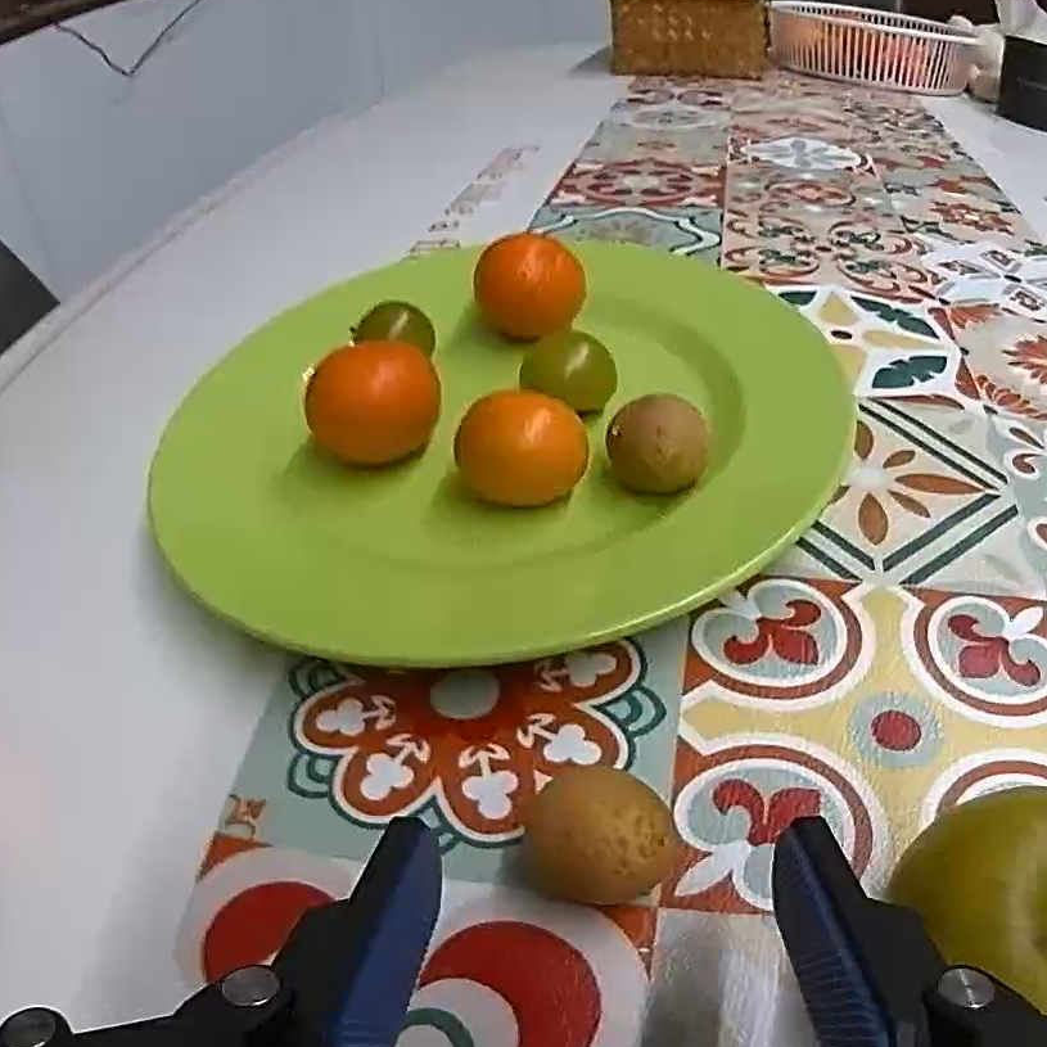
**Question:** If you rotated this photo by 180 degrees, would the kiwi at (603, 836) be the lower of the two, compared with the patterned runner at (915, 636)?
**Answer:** no

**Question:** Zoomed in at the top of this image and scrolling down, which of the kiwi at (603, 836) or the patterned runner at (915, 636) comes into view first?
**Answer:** the patterned runner

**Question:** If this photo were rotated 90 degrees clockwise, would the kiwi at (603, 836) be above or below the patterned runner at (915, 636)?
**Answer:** above

